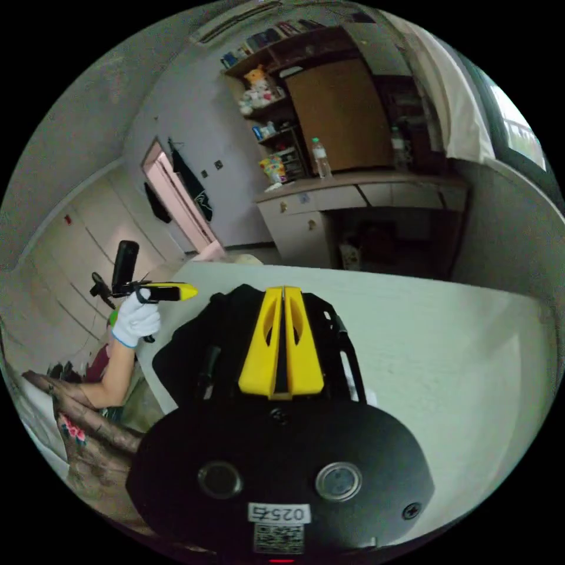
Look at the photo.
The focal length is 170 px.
What depth would a depth sensor at the camera report for the spot at pixel (x=255, y=144)?
A) 0.62 meters
B) 1.17 meters
C) 2.20 meters
D) 0.33 meters
Answer: B)
Determine the distance from the spot at pixel (x=349, y=222) to the spot at pixel (x=391, y=270).
A) 0.86 meters
B) 0.30 meters
C) 0.61 meters
D) 0.43 meters
Answer: C)
Estimate depth: the spot at pixel (x=364, y=234).
A) 1.87 meters
B) 1.31 meters
Answer: B)
Answer this for the image: the spot at pixel (x=210, y=181) closer to the camera than the spot at pixel (x=391, y=270)?
A) No
B) Yes
Answer: A)
The spot at pixel (x=314, y=139) further away than the spot at pixel (x=349, y=222)?
A) No
B) Yes
Answer: A)
How far back from the lens is the spot at pixel (x=222, y=208)?
A) 1.36 meters
B) 1.92 meters
Answer: B)
